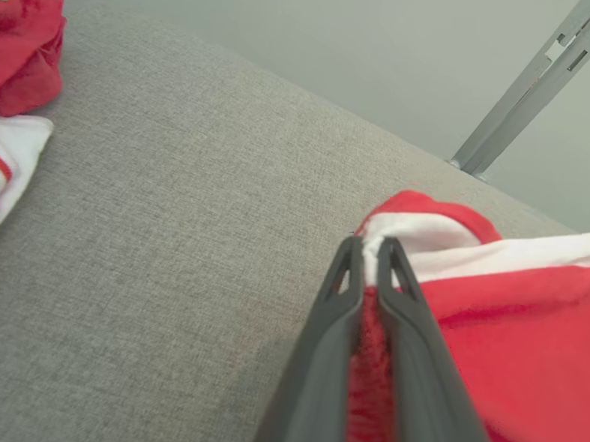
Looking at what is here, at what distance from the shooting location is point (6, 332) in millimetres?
136

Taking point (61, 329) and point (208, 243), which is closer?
point (61, 329)

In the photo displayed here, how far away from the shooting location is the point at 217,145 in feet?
0.77

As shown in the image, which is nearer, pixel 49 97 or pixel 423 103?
pixel 49 97

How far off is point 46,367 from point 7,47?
0.13 meters

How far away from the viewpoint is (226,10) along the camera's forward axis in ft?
1.94

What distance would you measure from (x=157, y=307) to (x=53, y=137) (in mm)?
107

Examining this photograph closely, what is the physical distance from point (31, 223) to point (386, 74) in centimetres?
55.4

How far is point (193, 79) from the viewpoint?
0.28 meters

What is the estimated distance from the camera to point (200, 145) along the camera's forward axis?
228 millimetres

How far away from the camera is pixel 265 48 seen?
0.61 m

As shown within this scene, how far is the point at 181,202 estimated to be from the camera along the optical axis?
0.20m

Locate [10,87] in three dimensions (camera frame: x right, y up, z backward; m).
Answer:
(-0.125, 0.059, -0.178)

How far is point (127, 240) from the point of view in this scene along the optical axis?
171 millimetres

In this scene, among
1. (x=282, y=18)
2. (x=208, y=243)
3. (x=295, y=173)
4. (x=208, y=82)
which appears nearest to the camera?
(x=208, y=243)

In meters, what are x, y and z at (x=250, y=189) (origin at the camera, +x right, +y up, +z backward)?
(-0.024, 0.018, -0.216)

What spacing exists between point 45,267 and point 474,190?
33.5cm

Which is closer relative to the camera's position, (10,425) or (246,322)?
(10,425)

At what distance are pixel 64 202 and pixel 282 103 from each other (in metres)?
0.18

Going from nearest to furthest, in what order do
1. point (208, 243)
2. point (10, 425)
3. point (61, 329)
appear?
point (10, 425) < point (61, 329) < point (208, 243)

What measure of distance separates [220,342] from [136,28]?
0.857 feet

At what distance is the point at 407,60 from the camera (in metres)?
0.57

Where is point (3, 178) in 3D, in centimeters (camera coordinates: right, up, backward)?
(-10.8, 1.6, -15.2)
